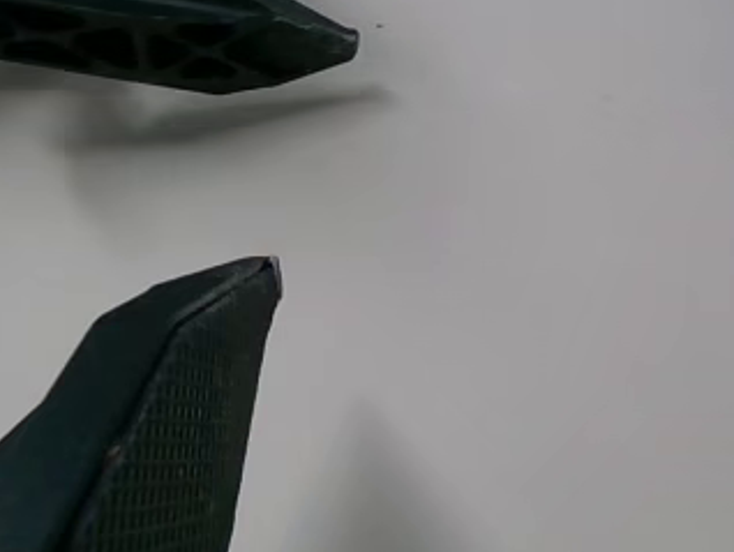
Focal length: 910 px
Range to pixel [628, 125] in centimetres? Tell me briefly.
16.8 cm, roughly.
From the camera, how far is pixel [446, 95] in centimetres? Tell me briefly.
I'd say 18.8 cm.
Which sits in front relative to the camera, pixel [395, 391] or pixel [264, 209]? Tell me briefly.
Pixel [395, 391], it seems.
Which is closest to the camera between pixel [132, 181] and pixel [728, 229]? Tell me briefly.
It's pixel [728, 229].
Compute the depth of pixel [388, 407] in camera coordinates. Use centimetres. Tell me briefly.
Depth: 13.8 cm.
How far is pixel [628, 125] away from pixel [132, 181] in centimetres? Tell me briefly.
I'd say 10.2 cm.
